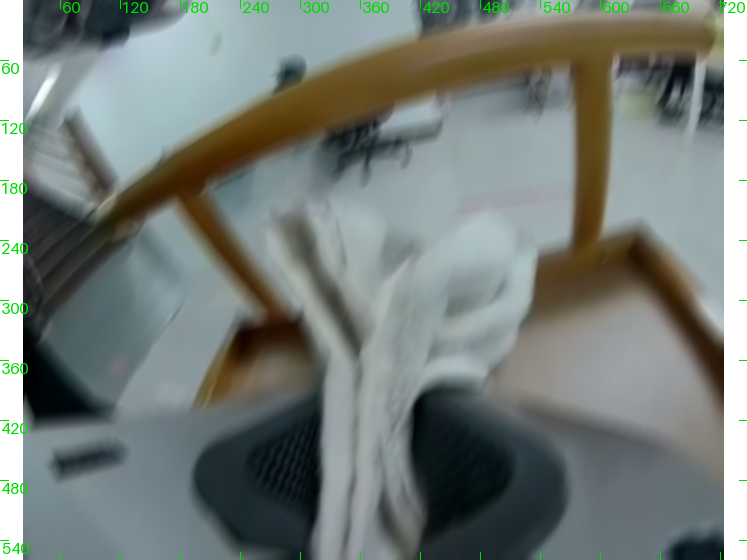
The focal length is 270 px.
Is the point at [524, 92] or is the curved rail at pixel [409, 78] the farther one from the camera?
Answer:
point at [524, 92]
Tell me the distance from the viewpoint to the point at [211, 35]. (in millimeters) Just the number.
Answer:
1888
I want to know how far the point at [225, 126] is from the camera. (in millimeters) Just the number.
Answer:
111
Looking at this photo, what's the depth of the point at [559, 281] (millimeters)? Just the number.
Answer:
139
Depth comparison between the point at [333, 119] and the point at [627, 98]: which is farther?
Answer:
point at [627, 98]
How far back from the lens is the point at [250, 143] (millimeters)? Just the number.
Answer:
112
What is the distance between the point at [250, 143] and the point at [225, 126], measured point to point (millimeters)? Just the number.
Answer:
18
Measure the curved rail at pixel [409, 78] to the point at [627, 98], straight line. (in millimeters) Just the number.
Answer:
3345
